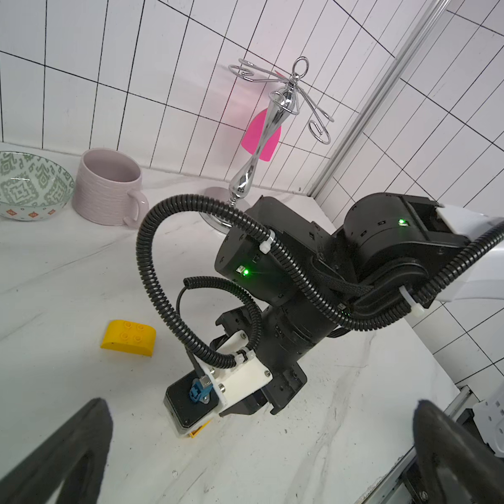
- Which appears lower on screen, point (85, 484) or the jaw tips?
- Point (85, 484) is lower in the photo.
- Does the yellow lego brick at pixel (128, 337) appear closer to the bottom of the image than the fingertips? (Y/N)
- N.
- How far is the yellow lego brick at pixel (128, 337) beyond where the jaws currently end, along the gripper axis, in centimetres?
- 21.8 centimeters or so.
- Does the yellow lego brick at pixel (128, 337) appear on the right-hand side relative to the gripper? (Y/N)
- N
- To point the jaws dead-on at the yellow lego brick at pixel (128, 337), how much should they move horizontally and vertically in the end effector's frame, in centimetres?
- It's 17.5 centimeters to the left and 16.7 centimeters down.
